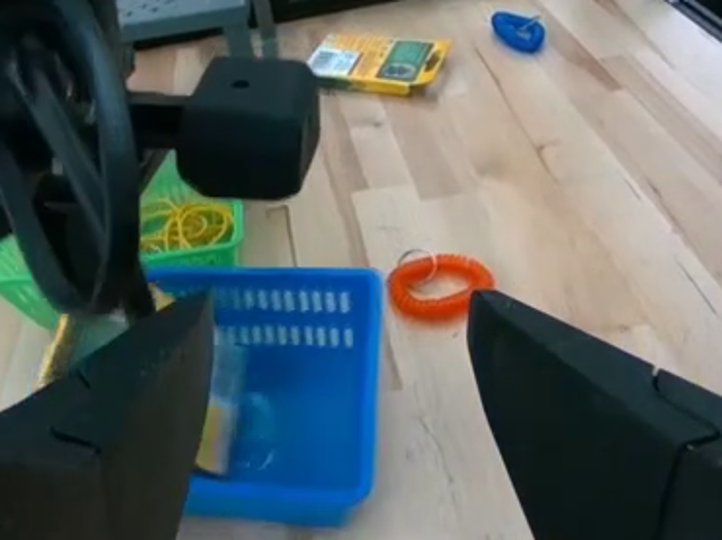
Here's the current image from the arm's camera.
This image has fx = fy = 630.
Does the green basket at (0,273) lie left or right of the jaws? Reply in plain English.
That's left.
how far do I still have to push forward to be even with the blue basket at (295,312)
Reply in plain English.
18.7 cm along the approach axis.
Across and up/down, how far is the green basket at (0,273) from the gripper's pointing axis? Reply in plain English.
Move 17.5 cm left and 10.6 cm down.
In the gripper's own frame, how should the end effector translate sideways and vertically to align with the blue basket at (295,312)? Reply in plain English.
Go 0.6 cm left and 10.7 cm down.
